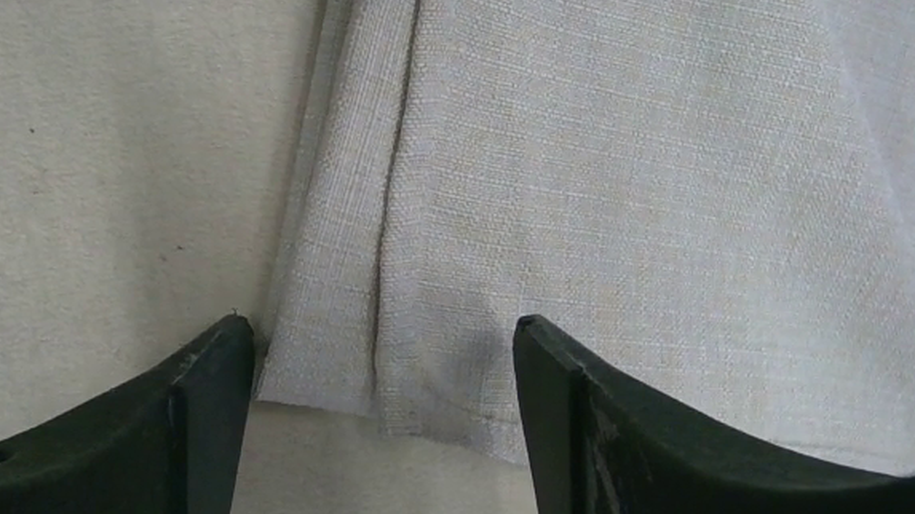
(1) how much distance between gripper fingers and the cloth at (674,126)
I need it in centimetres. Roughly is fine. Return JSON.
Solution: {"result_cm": 9}
